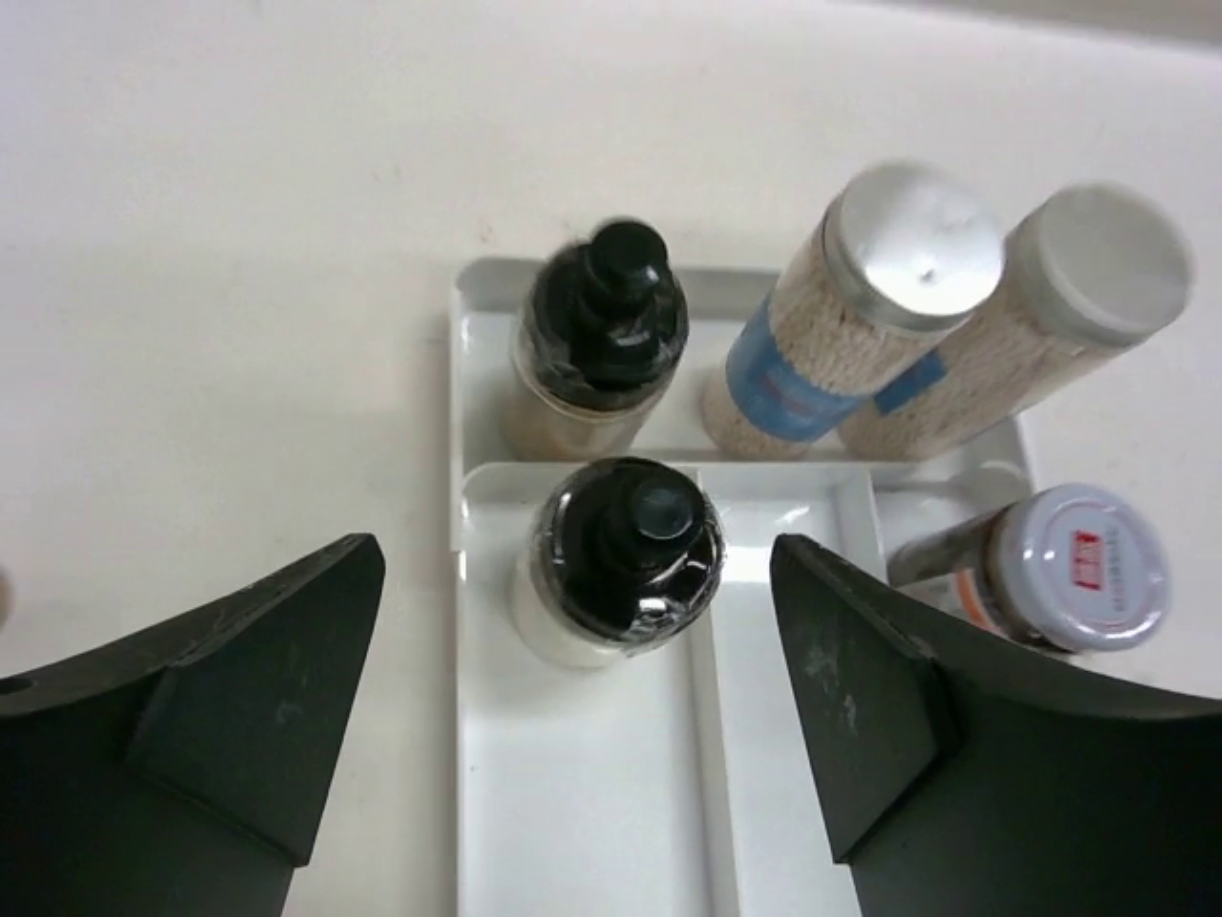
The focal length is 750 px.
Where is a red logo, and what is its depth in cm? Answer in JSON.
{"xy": [1089, 545], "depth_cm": 26.9}
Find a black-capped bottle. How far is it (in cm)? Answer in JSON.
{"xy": [600, 335], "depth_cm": 24.4}
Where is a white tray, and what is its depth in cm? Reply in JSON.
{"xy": [638, 788], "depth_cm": 30.9}
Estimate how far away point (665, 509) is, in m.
0.194
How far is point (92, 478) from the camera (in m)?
0.312
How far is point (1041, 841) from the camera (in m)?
0.061
